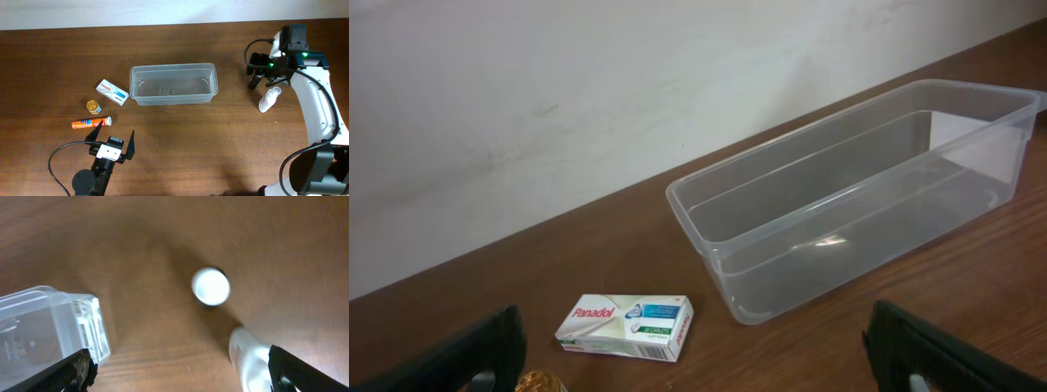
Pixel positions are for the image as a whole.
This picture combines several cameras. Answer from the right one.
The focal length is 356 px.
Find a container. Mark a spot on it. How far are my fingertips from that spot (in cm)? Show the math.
Where the fingertips would meet: at (696, 322), depth ≈ 9.5 cm
Container: at (861, 207), depth ≈ 27.2 cm
Ahead = object depth - fingertip depth = 27.2 - 9.5 = 17.7 cm
Right of the fingertips ≈ 12.6 cm
Down from the fingertips ≈ -2.5 cm
Distance = √(ahead² + right² + down²) = √(17.7² + 12.6² + (-2.5)²) = 21.9 cm
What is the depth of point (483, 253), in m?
0.586
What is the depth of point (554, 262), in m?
0.495
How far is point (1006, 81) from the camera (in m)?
0.539
